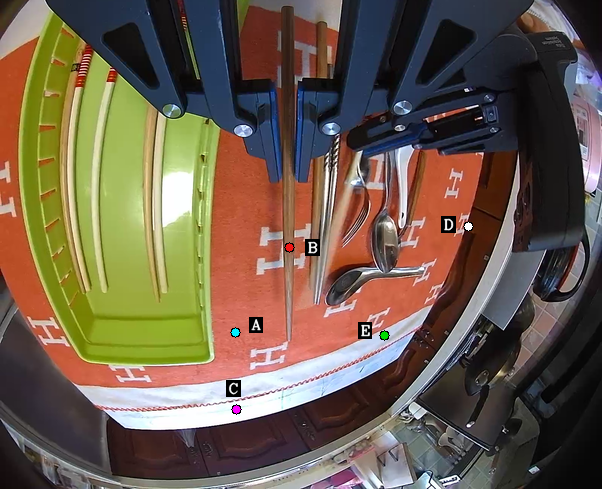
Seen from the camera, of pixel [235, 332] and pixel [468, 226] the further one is pixel [468, 226].
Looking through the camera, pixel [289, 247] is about 14.9 cm away.
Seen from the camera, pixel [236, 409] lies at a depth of 30.0 cm.
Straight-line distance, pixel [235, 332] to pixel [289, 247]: 12.7 cm.
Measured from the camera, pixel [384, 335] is 36.8 cm away.
